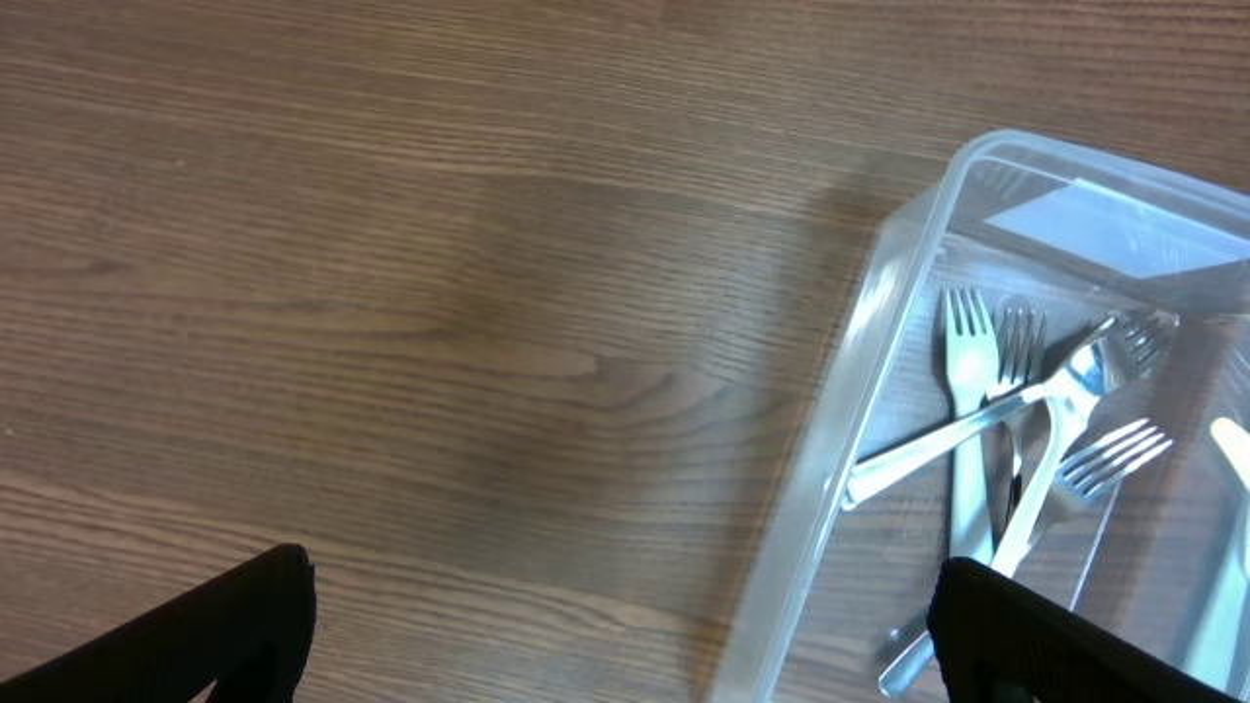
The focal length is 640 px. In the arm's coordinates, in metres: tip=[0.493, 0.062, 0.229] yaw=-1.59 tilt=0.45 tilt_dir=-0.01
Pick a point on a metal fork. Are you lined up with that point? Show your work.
Metal fork: at (1129, 446)
Spot straight below the gripper: (628, 417)
Error right in the picture ≈ 0.259 m
Error up in the picture ≈ -0.013 m
Picture right, in the arm's axes = (cos(yaw), sin(yaw)) = (cos(-1.59), sin(-1.59)) = (-0.019, -1.000)
Picture up, in the arm's axes = (-sin(yaw), cos(yaw)) = (1.000, -0.019)
Move = error right × picture right + error up × picture up = 0.259 × (-0.019, -1.000) + (-0.013) × (1.000, -0.019) = (-0.018, -0.259) m
Target = tip + move = (0.493, 0.062) + (-0.018, -0.259) = (0.475, -0.197) m
Length of the move = √((-0.018)² + (-0.259)²) = 0.260 m
Lined up (within 0.02 m)? 0.260 ≥ 0.02, so no
